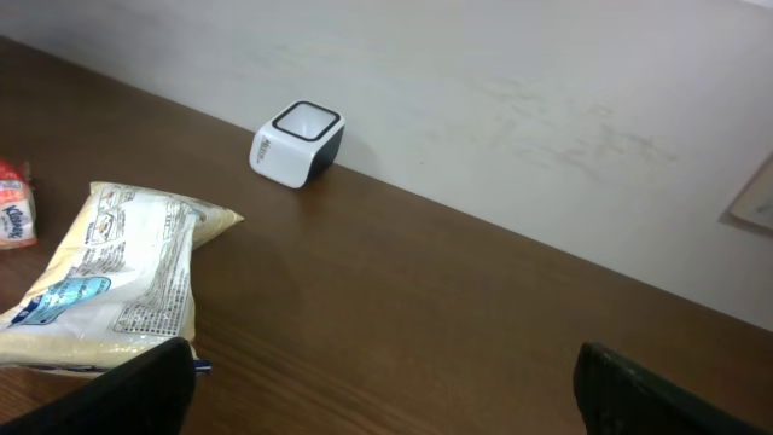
Q1. What is the distance between the camera and the orange snack pack?
1: 0.310 meters 2: 0.077 meters 3: 0.624 meters 4: 0.154 meters
A1. 1

Q2. Operator question: is the orange snack pack on the right of the gripper?
1: Yes 2: No
A2. 2

